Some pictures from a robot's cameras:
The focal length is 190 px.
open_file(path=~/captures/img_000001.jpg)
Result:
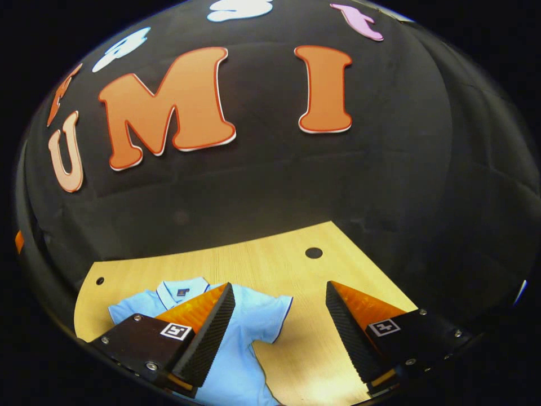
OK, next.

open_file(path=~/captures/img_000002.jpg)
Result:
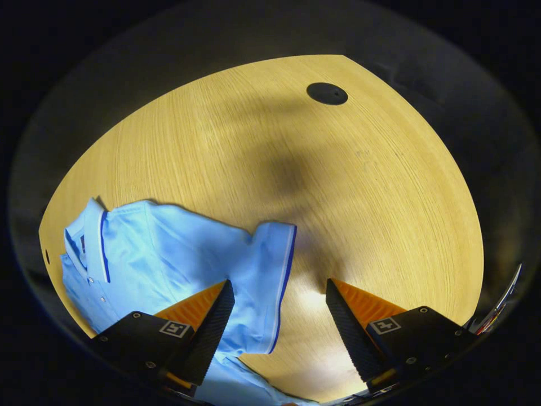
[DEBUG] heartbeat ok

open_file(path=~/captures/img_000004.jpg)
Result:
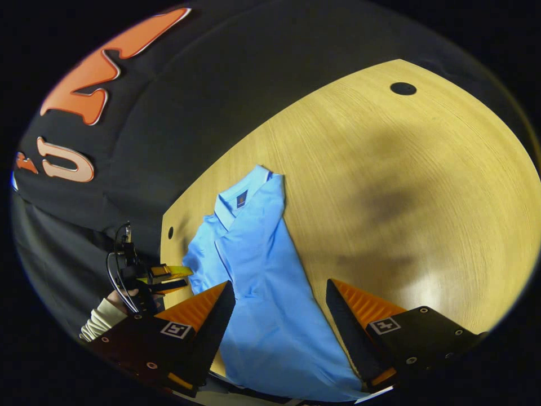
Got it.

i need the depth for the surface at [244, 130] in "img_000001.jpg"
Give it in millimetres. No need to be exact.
Approximately 409 mm
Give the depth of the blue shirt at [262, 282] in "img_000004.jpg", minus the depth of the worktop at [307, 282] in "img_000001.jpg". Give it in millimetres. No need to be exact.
-159 mm
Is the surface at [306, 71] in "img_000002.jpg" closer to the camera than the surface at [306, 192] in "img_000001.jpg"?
Yes
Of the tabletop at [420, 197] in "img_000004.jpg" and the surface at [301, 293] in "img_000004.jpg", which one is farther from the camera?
The surface at [301, 293] in "img_000004.jpg"
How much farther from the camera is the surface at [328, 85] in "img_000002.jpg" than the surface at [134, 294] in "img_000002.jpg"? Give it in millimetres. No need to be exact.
Approximately 55 mm
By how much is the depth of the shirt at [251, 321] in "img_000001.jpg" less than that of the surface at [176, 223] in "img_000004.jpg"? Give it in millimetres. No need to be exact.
292 mm
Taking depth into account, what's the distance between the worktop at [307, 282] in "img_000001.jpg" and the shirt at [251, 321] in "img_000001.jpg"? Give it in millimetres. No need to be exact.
Approximately 183 mm
